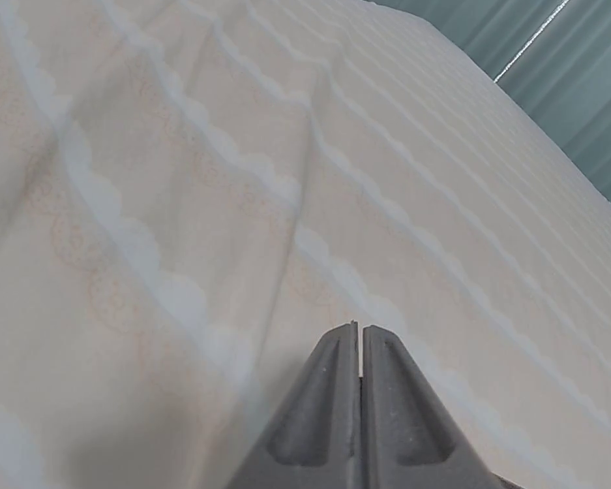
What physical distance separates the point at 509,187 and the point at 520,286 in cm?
18.3

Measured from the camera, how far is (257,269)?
6.17 inches

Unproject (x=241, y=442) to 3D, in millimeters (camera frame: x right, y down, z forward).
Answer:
(-24, 71, 117)

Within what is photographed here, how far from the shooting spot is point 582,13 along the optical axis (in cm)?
80.5

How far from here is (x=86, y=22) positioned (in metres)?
0.18

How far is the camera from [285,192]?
0.19 meters

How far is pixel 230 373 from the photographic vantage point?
0.13m

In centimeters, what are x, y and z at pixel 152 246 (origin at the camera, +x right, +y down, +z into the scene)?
(-6.4, 0.3, 13.9)

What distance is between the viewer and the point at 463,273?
23.4 centimetres

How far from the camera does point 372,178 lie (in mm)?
242

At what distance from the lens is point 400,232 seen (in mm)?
224

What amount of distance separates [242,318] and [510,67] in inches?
56.99

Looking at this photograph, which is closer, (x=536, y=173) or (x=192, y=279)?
(x=192, y=279)

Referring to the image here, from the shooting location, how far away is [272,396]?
5.21 inches

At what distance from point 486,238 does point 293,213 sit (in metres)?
0.19

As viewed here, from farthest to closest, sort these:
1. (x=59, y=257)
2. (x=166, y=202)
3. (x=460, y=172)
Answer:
(x=460, y=172) → (x=166, y=202) → (x=59, y=257)

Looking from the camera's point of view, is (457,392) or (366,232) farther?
(366,232)

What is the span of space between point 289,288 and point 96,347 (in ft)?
0.28

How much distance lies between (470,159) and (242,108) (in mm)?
285

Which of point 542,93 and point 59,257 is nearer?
point 59,257

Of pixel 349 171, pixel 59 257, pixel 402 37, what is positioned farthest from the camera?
pixel 402 37

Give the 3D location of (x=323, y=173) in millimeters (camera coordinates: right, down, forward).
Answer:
(11, -46, 218)

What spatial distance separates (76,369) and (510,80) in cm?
149.5
